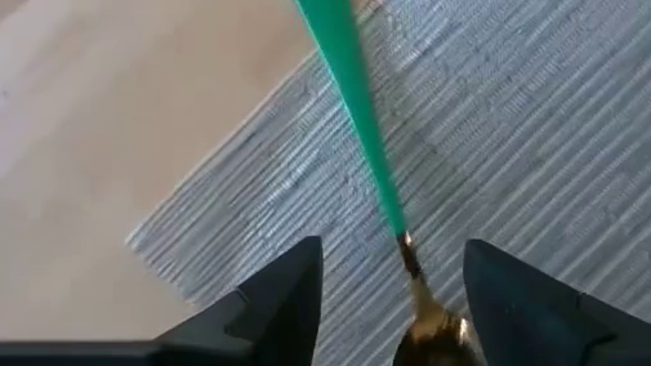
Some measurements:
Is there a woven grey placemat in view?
Yes.
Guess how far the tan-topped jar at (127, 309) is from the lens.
I can't tell, because I don't see any tan-topped jar.
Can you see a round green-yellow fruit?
No.
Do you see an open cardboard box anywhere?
No.
